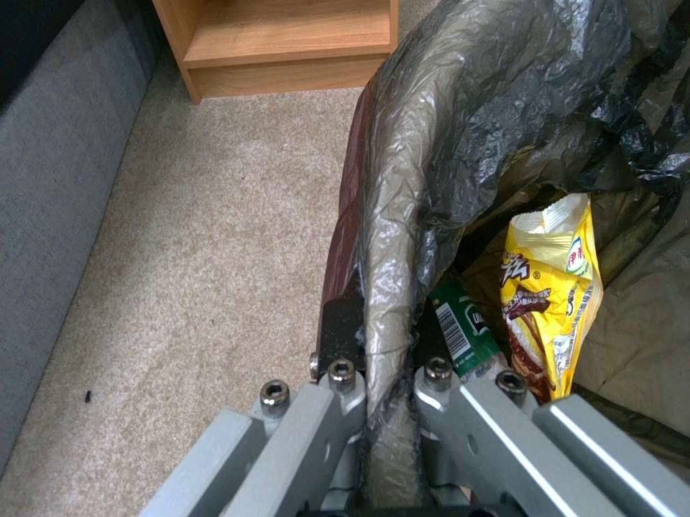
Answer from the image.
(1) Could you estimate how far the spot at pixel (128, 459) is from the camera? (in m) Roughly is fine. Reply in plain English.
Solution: The camera sees the spot at pixel (128, 459) at a depth of 0.40 metres.
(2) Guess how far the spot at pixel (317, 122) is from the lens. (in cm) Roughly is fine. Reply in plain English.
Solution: The depth of the spot at pixel (317, 122) is 63 centimetres.
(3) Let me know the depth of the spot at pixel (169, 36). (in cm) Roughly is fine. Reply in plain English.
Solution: The spot at pixel (169, 36) has a depth from the camera of 62 centimetres.
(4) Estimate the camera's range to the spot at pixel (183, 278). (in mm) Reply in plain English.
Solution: From the lens, the spot at pixel (183, 278) is about 510 millimetres away.
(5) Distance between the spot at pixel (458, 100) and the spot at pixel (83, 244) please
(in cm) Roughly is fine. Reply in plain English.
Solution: The direct distance between the spot at pixel (458, 100) and the spot at pixel (83, 244) works out to 60 centimetres.
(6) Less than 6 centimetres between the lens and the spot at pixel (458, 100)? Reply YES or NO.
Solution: NO.
